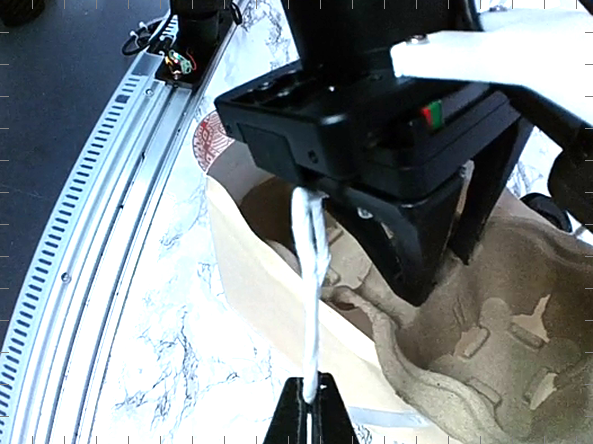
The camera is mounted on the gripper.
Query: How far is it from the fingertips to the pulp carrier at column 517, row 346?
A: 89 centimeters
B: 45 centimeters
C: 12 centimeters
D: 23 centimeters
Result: C
